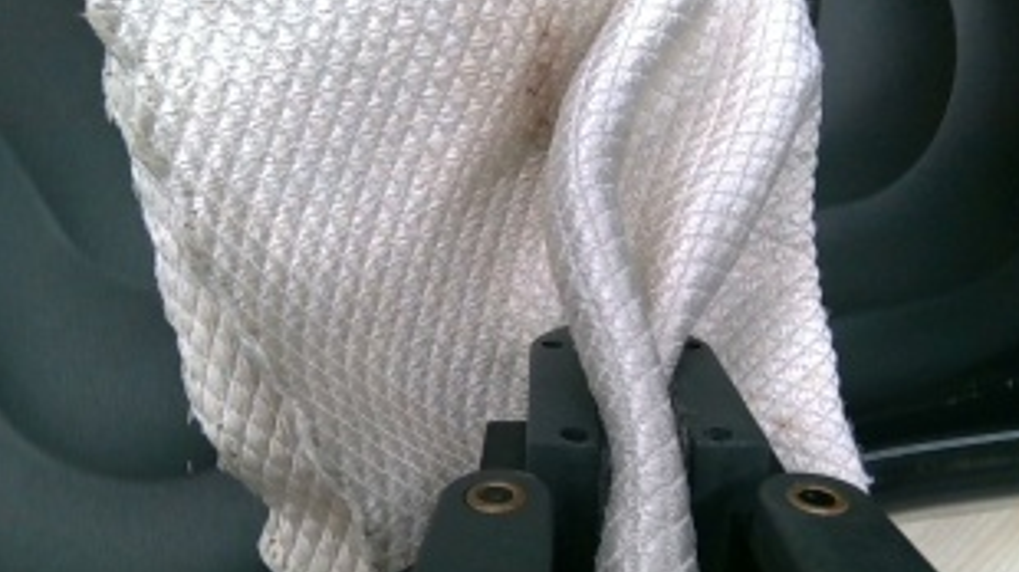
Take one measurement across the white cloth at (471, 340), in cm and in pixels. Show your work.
Real span ≈ 10.9 cm
Endpoints: (187, 372), (821, 302)
Span in pixels = √((821 − 187)² + (372 − 302)²) = 638 px
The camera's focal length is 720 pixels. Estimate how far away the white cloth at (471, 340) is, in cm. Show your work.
Depth = focal length × real span / span in pixels = 720 × 10.9 / 638 = 12.3 cm
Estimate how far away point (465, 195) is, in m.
0.121
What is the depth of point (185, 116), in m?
0.098
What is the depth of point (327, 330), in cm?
11.3
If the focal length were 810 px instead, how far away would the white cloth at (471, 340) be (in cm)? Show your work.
Depth = focal length × real span / span in pixels = 810 × 10.9 / 638 = 13.8 cm
